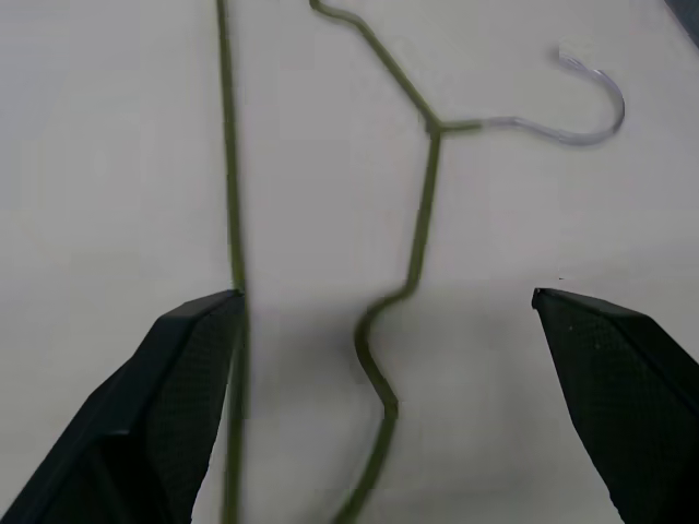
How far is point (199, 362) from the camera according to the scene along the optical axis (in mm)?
74

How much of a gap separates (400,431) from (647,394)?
0.063 meters

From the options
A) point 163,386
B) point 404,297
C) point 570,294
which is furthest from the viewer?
point 404,297

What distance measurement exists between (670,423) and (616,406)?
12 millimetres

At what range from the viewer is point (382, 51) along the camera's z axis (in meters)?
0.183

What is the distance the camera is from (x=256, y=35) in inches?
7.13

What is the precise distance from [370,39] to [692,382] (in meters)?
0.172

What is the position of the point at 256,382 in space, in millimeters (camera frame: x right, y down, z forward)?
(-24, 33, 117)

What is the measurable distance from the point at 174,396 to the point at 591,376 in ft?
0.244

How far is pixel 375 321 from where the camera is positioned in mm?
128

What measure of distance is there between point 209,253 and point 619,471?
0.115 metres

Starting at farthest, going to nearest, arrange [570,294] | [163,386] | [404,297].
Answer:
[404,297], [570,294], [163,386]

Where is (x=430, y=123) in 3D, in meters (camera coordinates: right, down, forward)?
(0.034, -0.054, 0.166)

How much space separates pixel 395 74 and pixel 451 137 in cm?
3.8

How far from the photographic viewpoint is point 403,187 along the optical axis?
15.2 centimetres

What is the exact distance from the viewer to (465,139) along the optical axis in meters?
0.164

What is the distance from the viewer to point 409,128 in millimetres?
164

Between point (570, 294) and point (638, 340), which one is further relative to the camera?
point (570, 294)

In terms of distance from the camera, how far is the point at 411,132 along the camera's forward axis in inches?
6.44

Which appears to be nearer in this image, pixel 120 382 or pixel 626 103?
pixel 120 382

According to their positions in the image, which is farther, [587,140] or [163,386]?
[587,140]

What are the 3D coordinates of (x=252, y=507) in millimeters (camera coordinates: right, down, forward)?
(-22, 60, 105)

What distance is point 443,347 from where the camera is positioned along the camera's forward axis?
124 millimetres
